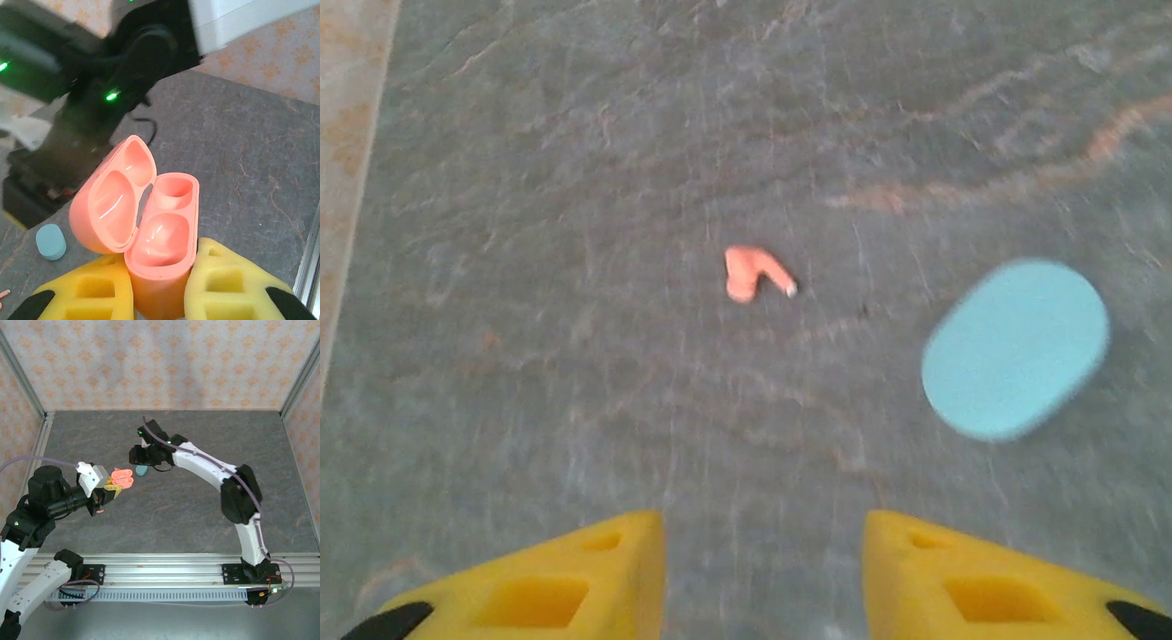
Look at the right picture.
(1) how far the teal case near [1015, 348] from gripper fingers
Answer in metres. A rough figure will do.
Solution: Approximately 0.12m.
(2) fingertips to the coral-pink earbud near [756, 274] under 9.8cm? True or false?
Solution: False.
